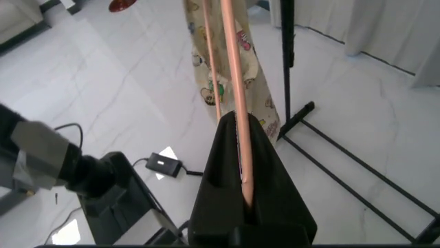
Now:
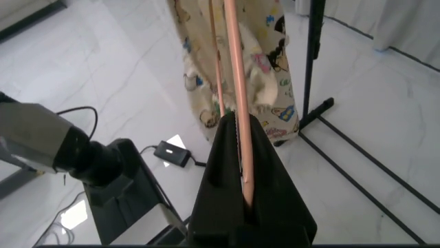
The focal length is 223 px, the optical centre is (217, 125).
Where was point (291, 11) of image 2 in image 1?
[270, 22]
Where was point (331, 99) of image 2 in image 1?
[312, 103]
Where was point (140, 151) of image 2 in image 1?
[132, 164]
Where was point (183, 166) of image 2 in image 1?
[175, 176]
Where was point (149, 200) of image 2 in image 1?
[142, 207]
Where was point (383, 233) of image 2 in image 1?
[367, 226]
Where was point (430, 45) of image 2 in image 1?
[395, 49]
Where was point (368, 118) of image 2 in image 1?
[346, 118]
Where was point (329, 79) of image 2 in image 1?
[309, 84]
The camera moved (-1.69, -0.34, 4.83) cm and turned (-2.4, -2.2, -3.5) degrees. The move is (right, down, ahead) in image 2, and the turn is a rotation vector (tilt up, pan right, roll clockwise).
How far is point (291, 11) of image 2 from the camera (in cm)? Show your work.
Same point in image 1: (270, 22)
Lens distortion: small
Without the rotation = (270, 22) rotated by (2.4, 2.2, 3.5) degrees = (287, 13)
Disparity in x = 287 − 291 = -4 px, too small to triangulate
Estimated depth ≈ 165.3 cm
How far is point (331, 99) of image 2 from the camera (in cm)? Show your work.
Same point in image 1: (312, 103)
Lens distortion: small
Without the rotation = (312, 103) rotated by (2.4, 2.2, 3.5) degrees = (324, 99)
Disparity in x = 324 − 331 = -7 px, too small to triangulate
Estimated depth ≈ 117.2 cm
